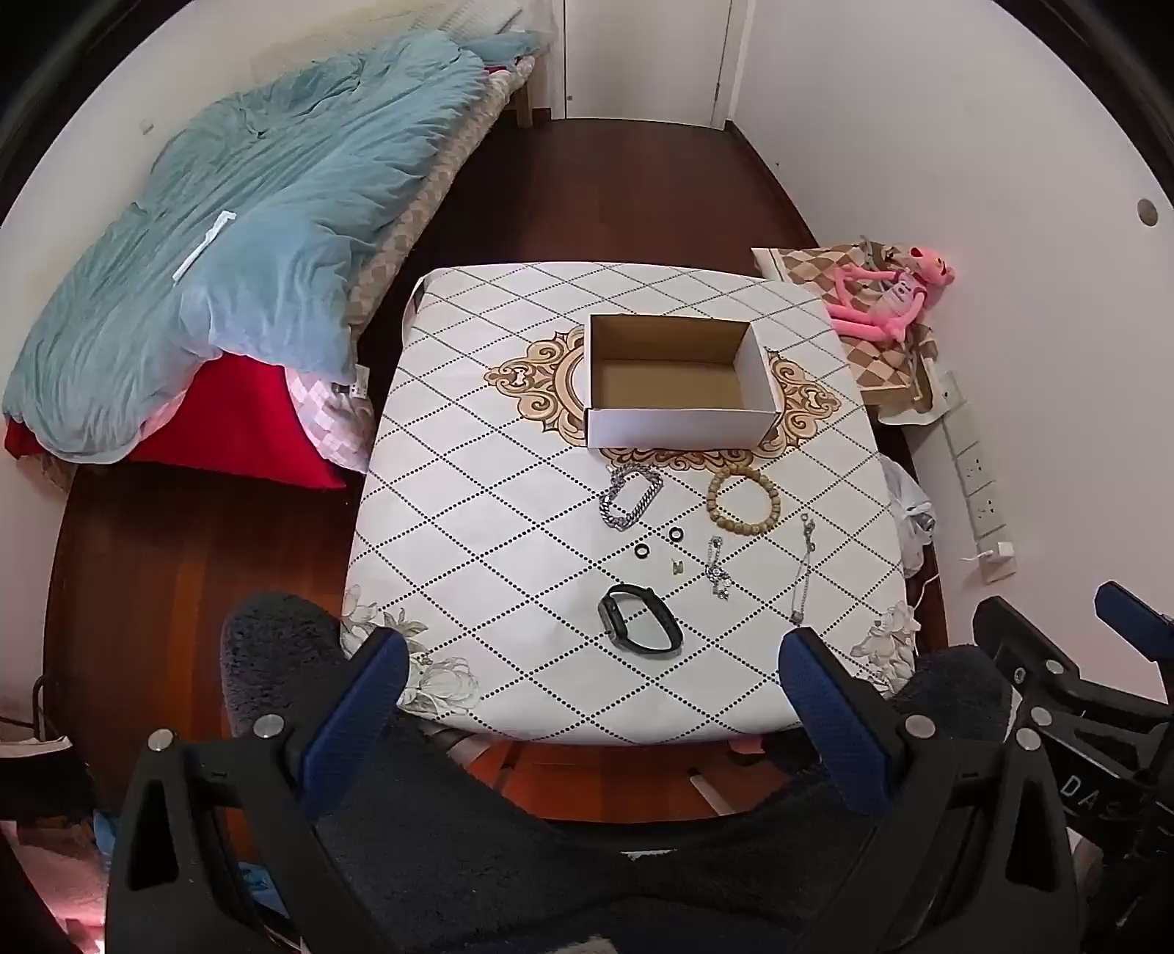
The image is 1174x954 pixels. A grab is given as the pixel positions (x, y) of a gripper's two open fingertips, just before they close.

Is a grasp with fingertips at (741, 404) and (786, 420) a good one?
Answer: Yes

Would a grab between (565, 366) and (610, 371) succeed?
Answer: Yes

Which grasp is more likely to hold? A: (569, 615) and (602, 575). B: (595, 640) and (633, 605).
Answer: B

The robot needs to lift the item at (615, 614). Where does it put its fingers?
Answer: [[608, 650], [638, 620]]

